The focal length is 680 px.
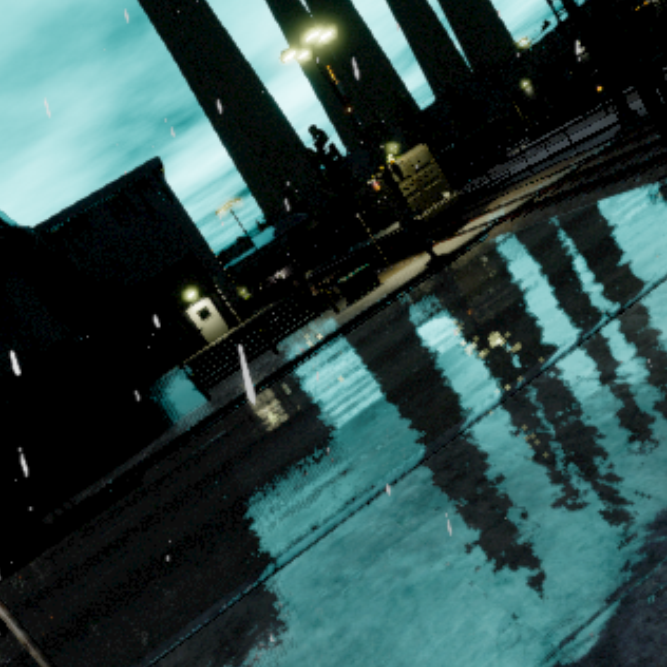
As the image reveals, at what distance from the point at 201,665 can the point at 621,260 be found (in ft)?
29.7

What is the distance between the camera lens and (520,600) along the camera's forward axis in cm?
426

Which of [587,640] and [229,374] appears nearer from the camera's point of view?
[587,640]

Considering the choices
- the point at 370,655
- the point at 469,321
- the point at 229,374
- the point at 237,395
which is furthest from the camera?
the point at 229,374

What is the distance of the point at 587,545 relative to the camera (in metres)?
4.37

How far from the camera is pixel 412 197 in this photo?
31.1 m

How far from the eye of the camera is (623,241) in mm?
12350

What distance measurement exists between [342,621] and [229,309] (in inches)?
1432

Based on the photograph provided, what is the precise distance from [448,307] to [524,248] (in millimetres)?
3071

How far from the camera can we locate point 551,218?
64.9 ft

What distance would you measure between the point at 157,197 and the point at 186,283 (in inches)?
725

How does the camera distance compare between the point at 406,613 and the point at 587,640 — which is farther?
the point at 406,613

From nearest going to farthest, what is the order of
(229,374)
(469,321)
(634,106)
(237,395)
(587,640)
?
(587,640) → (469,321) → (237,395) → (229,374) → (634,106)

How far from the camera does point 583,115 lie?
60.3m

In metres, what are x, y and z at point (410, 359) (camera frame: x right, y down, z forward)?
(1.62, 0.57, 13.82)

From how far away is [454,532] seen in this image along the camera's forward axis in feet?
18.3

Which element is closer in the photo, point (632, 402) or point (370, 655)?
point (370, 655)

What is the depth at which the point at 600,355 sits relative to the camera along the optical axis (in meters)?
7.26

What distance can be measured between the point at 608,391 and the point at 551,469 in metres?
1.22

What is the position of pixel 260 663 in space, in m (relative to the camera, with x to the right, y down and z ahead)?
(-0.59, 2.76, 5.50)

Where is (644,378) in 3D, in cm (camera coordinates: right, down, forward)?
(289, 43, 612)

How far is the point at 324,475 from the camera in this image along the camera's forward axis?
1012 centimetres

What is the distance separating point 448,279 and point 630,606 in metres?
17.5
